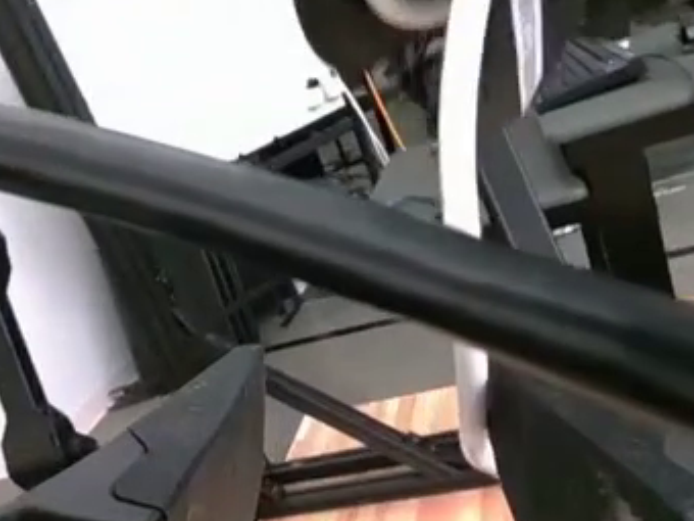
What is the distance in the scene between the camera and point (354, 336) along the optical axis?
9.600ft

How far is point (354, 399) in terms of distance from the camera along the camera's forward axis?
2.411 m

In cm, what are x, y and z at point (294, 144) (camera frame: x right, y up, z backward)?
(-25.5, 56.4, -319.1)

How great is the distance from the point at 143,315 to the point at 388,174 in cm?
76.4

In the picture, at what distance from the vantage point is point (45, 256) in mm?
3028

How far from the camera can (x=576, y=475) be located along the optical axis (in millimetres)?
76

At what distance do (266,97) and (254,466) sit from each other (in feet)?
10.038

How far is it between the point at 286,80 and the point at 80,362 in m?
1.684

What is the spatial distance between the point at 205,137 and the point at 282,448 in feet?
7.310

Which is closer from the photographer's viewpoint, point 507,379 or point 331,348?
point 507,379

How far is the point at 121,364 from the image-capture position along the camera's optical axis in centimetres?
339.3

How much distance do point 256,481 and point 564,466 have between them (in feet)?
0.139

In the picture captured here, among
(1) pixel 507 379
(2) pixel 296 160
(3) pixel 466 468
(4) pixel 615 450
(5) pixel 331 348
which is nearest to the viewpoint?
(4) pixel 615 450

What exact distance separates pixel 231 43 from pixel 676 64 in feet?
7.440

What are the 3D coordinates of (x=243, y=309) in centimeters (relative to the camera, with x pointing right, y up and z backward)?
(-48.4, -23.0, -306.7)

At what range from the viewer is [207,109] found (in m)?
2.848

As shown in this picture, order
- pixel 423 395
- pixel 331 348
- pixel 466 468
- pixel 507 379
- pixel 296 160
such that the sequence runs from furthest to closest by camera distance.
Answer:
1. pixel 296 160
2. pixel 331 348
3. pixel 423 395
4. pixel 466 468
5. pixel 507 379

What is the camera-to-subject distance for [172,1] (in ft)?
8.854

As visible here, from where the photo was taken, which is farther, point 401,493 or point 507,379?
point 401,493

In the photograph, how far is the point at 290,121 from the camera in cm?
312.4

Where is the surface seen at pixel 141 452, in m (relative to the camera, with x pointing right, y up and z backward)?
(-0.021, -0.020, -0.067)

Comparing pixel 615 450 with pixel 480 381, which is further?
pixel 480 381

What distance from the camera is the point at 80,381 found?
3.130 m
